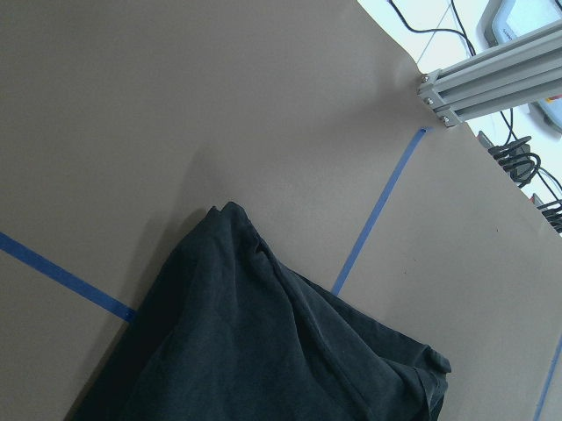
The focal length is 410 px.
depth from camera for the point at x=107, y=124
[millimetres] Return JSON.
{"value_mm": 327}
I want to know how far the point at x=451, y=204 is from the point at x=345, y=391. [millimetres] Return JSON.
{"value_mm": 260}
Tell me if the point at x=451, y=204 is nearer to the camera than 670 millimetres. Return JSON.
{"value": true}
